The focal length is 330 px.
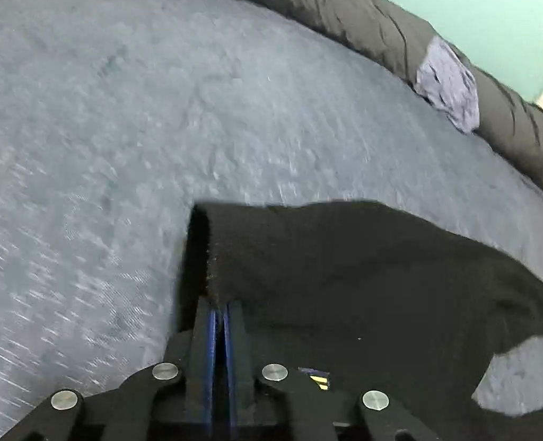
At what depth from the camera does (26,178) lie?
184 mm

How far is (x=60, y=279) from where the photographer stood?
0.16 metres

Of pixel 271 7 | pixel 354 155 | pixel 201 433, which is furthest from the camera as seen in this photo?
pixel 271 7

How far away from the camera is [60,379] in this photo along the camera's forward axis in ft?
0.43

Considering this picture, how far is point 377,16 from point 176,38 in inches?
23.06

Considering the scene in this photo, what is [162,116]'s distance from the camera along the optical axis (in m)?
0.29

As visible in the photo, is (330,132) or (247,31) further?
(247,31)

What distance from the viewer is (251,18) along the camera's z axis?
574mm

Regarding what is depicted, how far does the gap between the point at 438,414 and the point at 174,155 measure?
1.077ft

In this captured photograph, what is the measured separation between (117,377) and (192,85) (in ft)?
1.03

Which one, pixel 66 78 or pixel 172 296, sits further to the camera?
pixel 66 78

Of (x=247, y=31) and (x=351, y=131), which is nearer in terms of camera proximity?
(x=351, y=131)

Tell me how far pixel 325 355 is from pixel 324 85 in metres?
0.44

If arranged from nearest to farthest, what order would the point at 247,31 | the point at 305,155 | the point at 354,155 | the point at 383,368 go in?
the point at 383,368 < the point at 305,155 < the point at 354,155 < the point at 247,31

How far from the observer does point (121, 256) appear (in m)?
0.19

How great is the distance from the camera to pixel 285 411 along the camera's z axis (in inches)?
2.78

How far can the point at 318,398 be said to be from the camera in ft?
0.24

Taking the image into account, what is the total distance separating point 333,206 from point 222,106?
0.541ft

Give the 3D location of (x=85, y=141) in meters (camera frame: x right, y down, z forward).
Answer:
(-0.151, -0.066, 0.230)

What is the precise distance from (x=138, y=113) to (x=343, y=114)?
1.031 ft

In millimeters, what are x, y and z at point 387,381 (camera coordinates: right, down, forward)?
(97, 126, 225)

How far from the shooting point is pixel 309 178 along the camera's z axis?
33.7cm

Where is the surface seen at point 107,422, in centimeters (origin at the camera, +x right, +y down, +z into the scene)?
(-3.7, 4.9, 5.9)
